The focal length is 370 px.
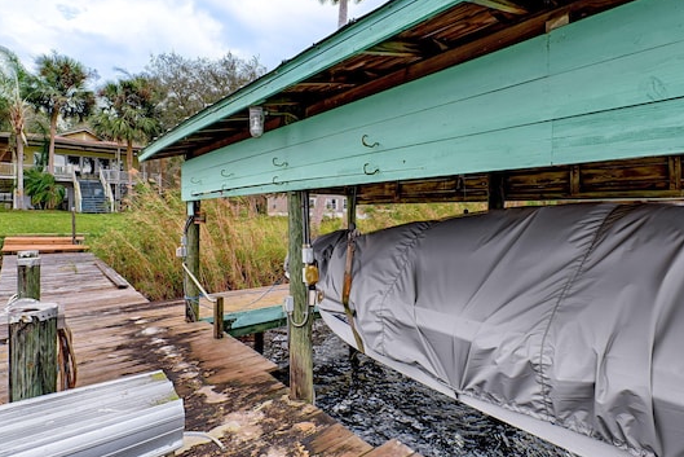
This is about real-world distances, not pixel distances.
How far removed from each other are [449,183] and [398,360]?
3354mm

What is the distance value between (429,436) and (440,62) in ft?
11.9

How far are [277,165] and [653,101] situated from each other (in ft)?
7.90

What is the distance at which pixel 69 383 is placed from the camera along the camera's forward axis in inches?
66.9

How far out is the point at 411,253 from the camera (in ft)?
7.29

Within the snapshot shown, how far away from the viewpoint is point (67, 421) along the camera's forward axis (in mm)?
1269

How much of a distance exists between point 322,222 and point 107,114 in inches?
693

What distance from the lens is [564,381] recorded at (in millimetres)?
1385

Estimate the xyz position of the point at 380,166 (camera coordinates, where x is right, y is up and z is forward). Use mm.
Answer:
(214, 345, 2027)

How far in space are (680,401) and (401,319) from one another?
3.76 feet

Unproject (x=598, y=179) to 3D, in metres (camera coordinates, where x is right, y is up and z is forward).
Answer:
(2.78, 0.54, 3.97)

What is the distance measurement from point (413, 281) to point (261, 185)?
5.70 feet

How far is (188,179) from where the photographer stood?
498cm

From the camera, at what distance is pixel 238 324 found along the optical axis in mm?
4974

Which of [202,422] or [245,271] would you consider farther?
[245,271]

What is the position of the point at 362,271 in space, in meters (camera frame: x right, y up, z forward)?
(0.13, -0.28, 2.42)

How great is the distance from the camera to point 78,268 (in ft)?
25.9

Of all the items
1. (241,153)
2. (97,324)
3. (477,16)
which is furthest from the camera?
(97,324)

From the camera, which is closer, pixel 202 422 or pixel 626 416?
pixel 626 416

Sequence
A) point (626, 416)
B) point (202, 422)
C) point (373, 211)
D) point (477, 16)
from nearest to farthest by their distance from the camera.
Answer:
point (626, 416), point (477, 16), point (202, 422), point (373, 211)

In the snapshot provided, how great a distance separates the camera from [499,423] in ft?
13.4

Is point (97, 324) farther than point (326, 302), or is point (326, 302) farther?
point (97, 324)

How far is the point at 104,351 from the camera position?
12.9ft
